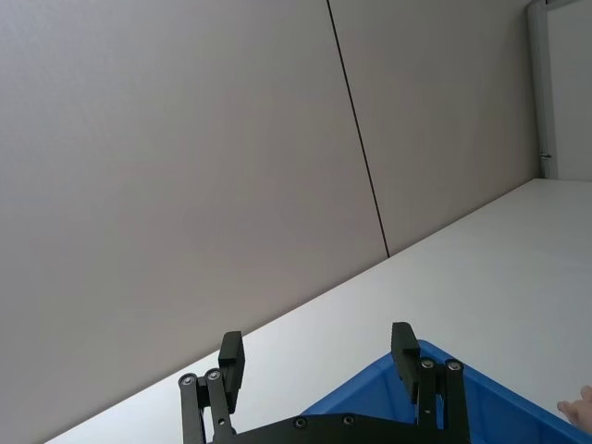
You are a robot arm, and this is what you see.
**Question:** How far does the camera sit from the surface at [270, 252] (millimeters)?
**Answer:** 556 millimeters

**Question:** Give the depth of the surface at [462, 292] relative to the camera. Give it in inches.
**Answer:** 19.8 inches

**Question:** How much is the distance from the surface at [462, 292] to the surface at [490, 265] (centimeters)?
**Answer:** 8.0 centimeters

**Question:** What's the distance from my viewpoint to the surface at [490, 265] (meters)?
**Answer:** 0.543 meters

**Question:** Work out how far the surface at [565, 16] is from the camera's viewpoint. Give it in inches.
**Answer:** 25.6 inches

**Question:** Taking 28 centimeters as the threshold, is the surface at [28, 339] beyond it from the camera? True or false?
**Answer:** true

